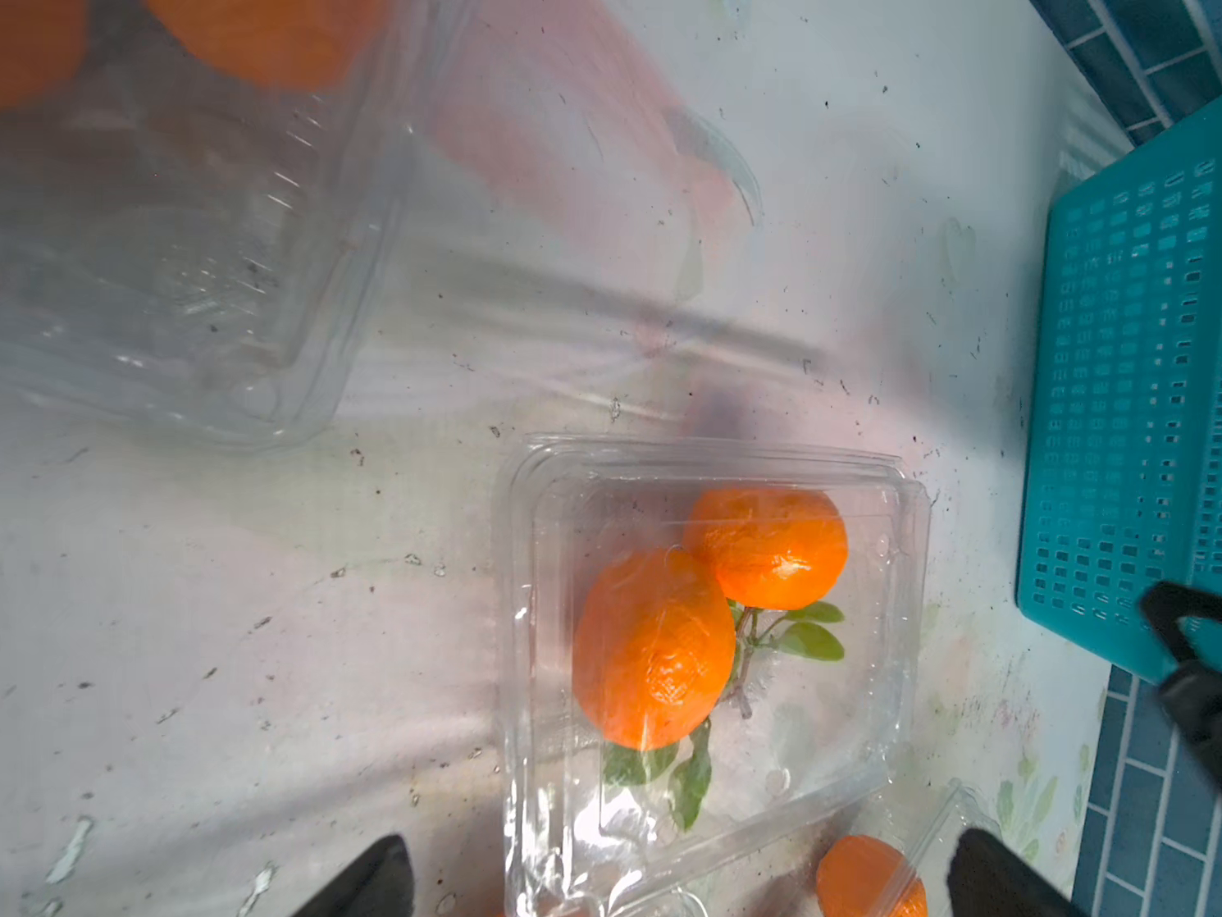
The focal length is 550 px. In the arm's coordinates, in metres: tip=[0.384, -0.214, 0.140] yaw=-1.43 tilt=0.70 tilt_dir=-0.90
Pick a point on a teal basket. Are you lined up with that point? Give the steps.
Teal basket: pixel (1188, 240)
Going straight down, the gripper lands at: (477, 638)
Error right in the image ≈ 0.381 m
Error up in the image ≈ 0.169 m
Image right, in the arm's axes = (cos(yaw), sin(yaw)) = (cos(-1.43), sin(-1.43)) = (0.140, -0.990)
Image up, in the arm's axes = (-sin(yaw), cos(yaw)) = (0.990, 0.140)
Move = error right * image right + error up * image up = 0.381 * (0.140, -0.990) + 0.169 * (0.990, 0.140) = (0.221, -0.354) m
New position = tip + move = (0.384, -0.214) + (0.221, -0.354) = (0.605, -0.568) m
Length of the move = sqrt(0.221^2 + (-0.354)^2) = 0.417 m
Lined up (within 0.02 m)? 0.417 >= 0.02, so no
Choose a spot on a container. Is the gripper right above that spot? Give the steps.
Container: pixel (598, 500)
Going straight down, the gripper lands at: (477, 638)
Error right in the image ≈ 0.047 m
Error up in the image ≈ 0.043 m
Image right, in the arm's axes = (cos(yaw), sin(yaw)) = (cos(-1.43), sin(-1.43)) = (0.140, -0.990)
Image up, in the arm's axes = (-sin(yaw), cos(yaw)) = (0.990, 0.140)
Move = error right * image right + error up * image up = 0.047 * (0.140, -0.990) + 0.043 * (0.990, 0.140) = (0.049, -0.041) m
New position = tip + move = (0.384, -0.214) + (0.049, -0.041) = (0.433, -0.255) m
Length of the move = sqrt(0.049^2 + (-0.041)^2) = 0.064 m
Lined up (within 0.02 m)? 0.064 >= 0.02, so no
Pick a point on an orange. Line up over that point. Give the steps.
Orange: pixel (768, 538)
Going straight down, the gripper lands at: (477, 638)
Error right in the image ≈ 0.090 m
Error up in the image ≈ 0.031 m
Image right, in the arm's axes = (cos(yaw), sin(yaw)) = (cos(-1.43), sin(-1.43)) = (0.140, -0.990)
Image up, in the arm's axes = (-sin(yaw), cos(yaw)) = (0.990, 0.140)
Move = error right * image right + error up * image up = 0.090 * (0.140, -0.990) + 0.031 * (0.990, 0.140) = (0.043, -0.085) m
New position = tip + move = (0.384, -0.214) + (0.043, -0.085) = (0.427, -0.299) m
Length of the move = sqrt(0.043^2 + (-0.085)^2) = 0.095 m
Lined up before moving (within 0.02 m)? 0.095 >= 0.02, so no
